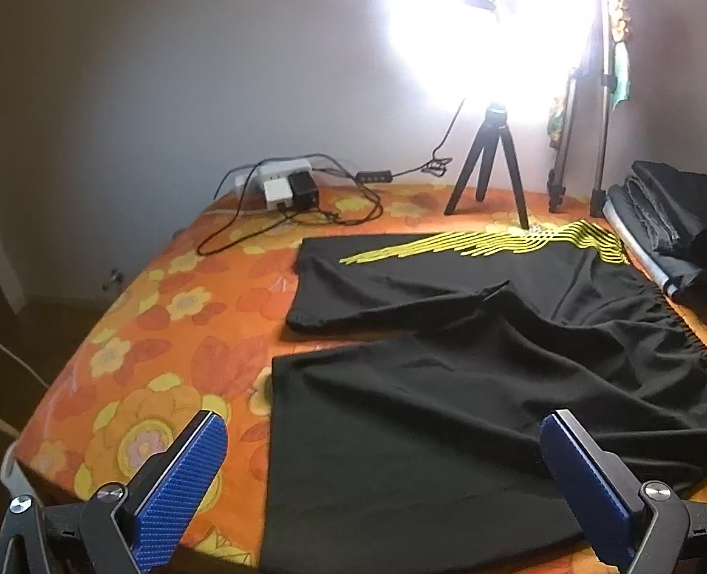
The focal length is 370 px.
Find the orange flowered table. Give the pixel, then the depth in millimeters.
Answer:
[148, 362], 364 millimeters

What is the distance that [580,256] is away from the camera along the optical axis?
431 millimetres

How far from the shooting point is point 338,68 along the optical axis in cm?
57.2

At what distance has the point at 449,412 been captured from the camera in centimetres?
25.7

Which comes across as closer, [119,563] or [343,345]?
[119,563]

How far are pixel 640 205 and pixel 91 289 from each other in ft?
4.84

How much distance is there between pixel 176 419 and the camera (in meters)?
0.30

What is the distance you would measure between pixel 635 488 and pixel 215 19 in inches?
31.91

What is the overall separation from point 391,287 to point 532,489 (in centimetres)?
26.3

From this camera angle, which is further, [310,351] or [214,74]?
[214,74]

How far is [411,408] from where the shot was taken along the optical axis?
0.27m

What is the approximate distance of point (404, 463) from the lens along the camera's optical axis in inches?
9.52

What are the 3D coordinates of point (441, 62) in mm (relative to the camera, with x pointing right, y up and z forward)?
(139, 381, 535)

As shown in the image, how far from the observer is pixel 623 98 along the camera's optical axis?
0.41m

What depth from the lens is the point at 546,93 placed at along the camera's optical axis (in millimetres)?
519

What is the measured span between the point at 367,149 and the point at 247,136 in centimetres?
24.0

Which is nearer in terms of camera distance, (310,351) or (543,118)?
(310,351)

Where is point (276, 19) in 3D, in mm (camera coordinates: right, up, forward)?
(-148, 479, 533)
